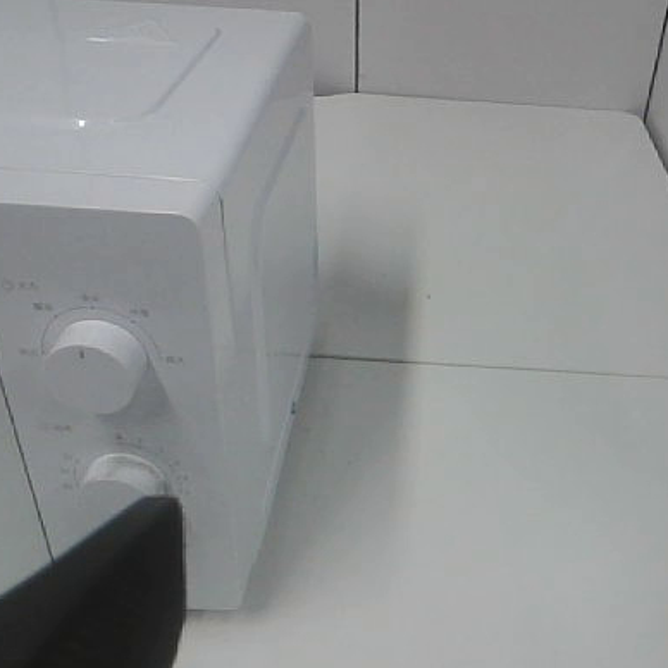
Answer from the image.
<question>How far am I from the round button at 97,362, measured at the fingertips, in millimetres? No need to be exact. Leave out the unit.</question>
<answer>256</answer>
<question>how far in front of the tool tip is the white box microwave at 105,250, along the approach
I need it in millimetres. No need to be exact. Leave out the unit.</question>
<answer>217</answer>
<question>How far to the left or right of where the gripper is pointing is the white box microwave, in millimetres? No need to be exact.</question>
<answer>left: 123</answer>
